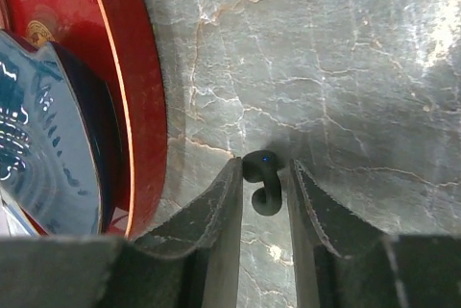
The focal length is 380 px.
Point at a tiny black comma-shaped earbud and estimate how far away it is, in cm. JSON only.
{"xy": [267, 181], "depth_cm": 14.9}
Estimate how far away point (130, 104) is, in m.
0.172
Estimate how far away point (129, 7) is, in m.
0.175
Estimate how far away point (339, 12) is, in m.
0.123
